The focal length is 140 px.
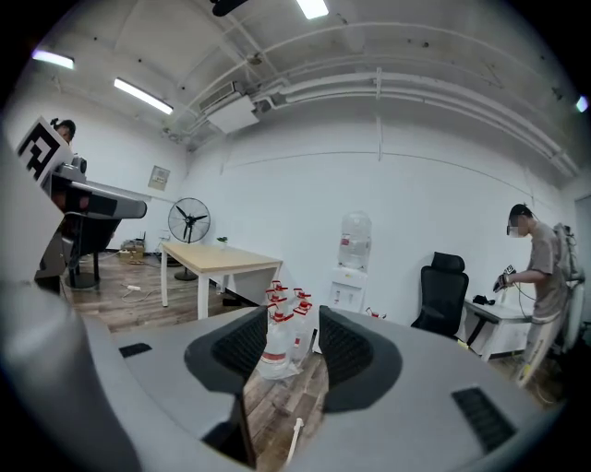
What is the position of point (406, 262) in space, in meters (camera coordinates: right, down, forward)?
(1.027, 0.205, 1.069)

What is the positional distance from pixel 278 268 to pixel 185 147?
13.443 ft

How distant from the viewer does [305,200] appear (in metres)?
1.538

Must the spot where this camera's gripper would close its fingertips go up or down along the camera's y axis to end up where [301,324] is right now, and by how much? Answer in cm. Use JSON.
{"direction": "down", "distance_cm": 59.9}

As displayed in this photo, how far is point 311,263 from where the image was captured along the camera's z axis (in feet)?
4.749

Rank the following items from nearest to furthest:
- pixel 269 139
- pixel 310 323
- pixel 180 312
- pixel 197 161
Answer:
pixel 310 323 → pixel 180 312 → pixel 269 139 → pixel 197 161

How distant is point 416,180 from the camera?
106.2 cm

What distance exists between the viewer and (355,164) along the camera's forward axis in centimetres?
133.8

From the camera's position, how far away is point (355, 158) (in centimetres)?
134.2

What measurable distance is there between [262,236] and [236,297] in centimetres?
100.1

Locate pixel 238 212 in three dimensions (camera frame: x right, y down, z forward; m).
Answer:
(-0.820, -0.404, 1.956)

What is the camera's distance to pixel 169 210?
9.275 feet

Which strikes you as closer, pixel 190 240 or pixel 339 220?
pixel 339 220

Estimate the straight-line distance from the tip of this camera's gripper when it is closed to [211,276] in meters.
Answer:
0.898

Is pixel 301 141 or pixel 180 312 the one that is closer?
pixel 180 312

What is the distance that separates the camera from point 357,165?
132.4cm

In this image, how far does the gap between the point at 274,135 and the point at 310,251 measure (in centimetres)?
185.4

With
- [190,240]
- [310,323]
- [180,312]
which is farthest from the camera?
[190,240]

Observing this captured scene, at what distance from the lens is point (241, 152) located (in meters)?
2.121

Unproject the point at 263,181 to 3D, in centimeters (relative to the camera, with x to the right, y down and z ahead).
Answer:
(-42.4, -81.2, 181.8)

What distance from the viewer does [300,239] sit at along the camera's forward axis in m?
1.520

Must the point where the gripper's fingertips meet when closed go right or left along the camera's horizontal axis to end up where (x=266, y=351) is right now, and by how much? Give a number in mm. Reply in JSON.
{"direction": "left", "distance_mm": 175}

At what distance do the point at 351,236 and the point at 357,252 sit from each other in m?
0.140

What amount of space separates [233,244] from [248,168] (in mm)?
1207

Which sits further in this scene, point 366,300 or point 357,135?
point 357,135

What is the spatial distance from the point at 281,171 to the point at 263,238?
2.990ft

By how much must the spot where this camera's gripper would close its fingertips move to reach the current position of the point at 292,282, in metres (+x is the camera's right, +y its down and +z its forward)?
(-0.017, 0.426, 1.416)
